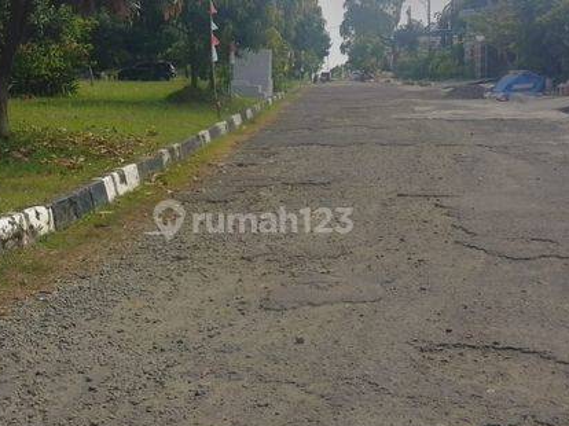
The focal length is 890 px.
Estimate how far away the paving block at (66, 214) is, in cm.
714.1
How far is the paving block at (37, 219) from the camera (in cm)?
657.8
